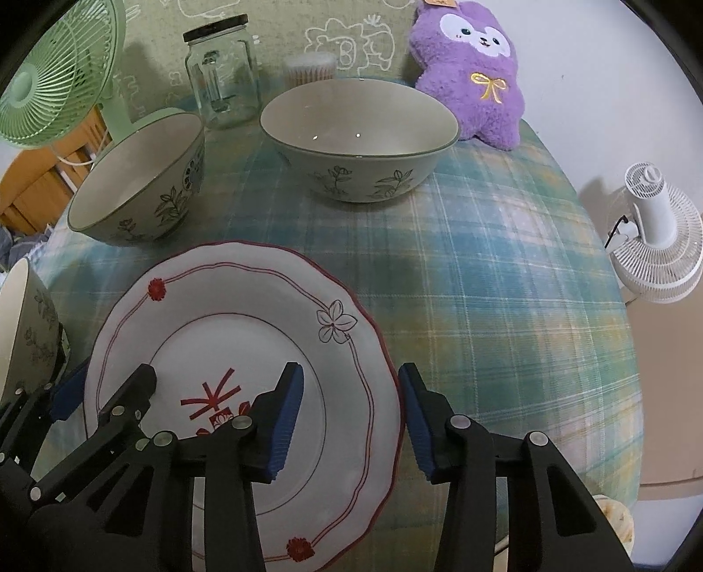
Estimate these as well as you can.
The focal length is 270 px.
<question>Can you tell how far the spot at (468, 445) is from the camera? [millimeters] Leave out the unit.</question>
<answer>64</answer>
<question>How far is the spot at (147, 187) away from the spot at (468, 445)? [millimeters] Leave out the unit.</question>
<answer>185</answer>
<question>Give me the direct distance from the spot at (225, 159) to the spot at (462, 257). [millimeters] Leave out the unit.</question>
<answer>233</answer>
